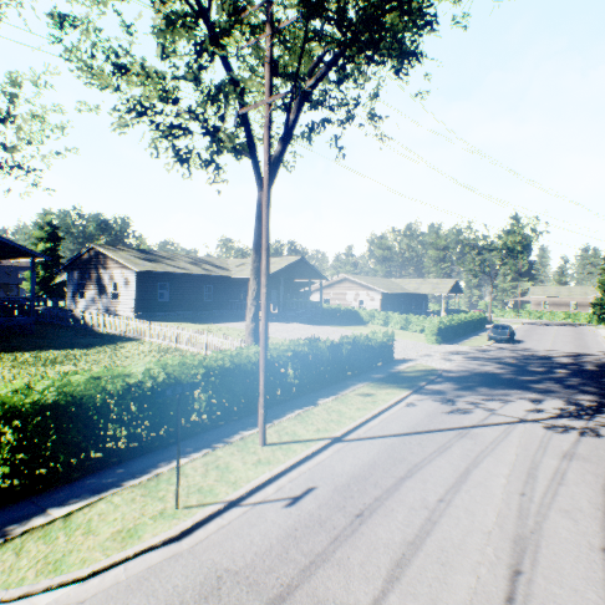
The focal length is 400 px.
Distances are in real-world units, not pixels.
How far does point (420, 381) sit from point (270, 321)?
2173cm

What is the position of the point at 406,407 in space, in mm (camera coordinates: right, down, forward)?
(3852, 3896, 14476)

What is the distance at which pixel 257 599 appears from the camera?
211 inches

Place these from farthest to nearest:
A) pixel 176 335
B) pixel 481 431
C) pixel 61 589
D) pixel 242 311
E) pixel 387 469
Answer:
pixel 242 311 → pixel 176 335 → pixel 481 431 → pixel 387 469 → pixel 61 589

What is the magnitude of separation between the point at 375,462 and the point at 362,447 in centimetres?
98

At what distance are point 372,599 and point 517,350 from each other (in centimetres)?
2944

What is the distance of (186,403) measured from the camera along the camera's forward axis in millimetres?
11077

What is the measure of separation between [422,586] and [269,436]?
6.23 meters

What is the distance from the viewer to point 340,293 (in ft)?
169

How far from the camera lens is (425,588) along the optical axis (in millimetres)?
5512

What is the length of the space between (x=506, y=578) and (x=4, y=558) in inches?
292

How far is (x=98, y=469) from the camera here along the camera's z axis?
908cm

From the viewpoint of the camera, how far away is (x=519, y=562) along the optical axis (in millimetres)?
6027

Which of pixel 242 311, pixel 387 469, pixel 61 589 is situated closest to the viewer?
pixel 61 589

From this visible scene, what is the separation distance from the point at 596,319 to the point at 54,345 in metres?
71.6

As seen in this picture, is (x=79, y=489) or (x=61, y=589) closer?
(x=61, y=589)

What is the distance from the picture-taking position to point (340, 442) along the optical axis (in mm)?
11045

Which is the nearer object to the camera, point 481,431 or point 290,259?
point 481,431

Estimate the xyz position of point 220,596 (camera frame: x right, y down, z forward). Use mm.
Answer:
(-1085, 3969, 5421)

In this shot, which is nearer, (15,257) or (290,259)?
(15,257)

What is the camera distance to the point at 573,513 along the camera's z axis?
7367mm

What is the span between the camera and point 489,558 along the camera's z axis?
20.1 feet

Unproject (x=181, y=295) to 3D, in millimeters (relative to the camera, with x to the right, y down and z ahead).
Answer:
(-10654, -553, 35892)
